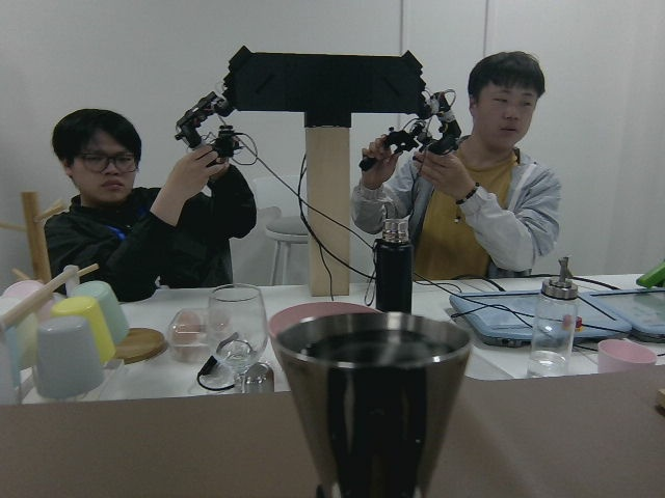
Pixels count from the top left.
(1) I'd like the distance from the camera to the point at (483, 71).
Solution: 1.300m.
(2) I'd like the distance from the camera to the point at (8, 106).
Solution: 2.086m.
(3) I'd like the distance from the camera to the point at (638, 39).
Solution: 2.489m.
